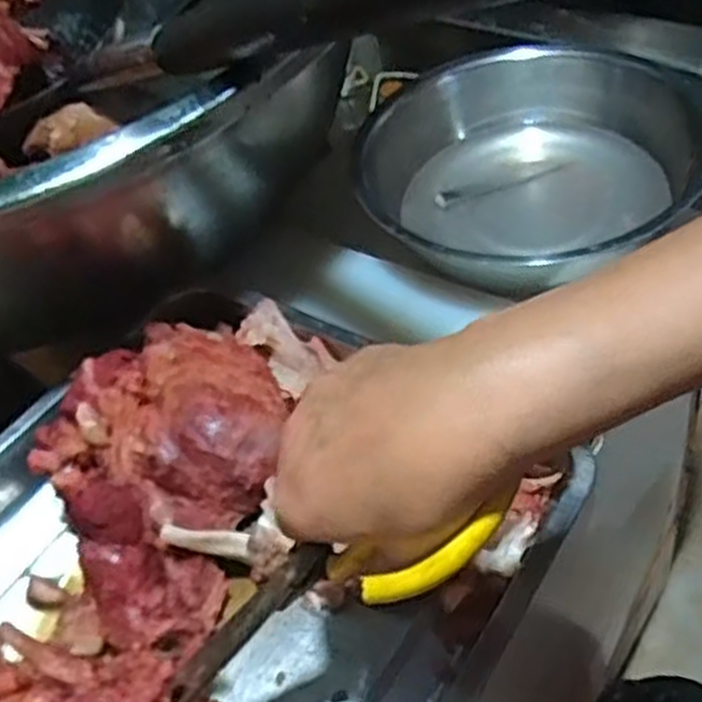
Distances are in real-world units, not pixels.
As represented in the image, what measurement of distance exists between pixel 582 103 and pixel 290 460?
21.21 inches

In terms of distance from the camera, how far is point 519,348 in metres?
0.28

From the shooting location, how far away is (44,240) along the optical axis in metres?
0.58

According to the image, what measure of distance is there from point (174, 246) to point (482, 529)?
0.41 m

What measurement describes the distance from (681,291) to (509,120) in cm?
51.6

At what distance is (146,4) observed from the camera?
977mm

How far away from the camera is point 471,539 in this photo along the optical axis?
0.970ft

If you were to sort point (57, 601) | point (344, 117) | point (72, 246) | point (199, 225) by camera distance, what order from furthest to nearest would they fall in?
point (344, 117)
point (199, 225)
point (72, 246)
point (57, 601)

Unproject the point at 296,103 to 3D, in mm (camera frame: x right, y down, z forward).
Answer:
(-40, -190, 665)

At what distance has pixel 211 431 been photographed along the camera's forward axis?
501 mm

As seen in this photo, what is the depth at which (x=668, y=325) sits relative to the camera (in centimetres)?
27.5

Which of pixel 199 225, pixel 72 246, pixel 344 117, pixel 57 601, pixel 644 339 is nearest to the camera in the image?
pixel 644 339

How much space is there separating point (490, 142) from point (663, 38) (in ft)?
2.40

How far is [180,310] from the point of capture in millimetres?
639

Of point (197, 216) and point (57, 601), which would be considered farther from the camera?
point (197, 216)

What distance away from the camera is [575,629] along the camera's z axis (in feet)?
3.68

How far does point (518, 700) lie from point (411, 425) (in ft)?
3.07

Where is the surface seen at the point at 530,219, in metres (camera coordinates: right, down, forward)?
(0.151, -0.110, 0.697)

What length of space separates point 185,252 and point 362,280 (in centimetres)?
13.5

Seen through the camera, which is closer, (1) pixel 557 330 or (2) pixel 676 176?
(1) pixel 557 330

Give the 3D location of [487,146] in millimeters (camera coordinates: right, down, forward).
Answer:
(126, -187, 767)

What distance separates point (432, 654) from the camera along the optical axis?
1.507 feet

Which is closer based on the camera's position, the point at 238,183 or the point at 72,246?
the point at 72,246
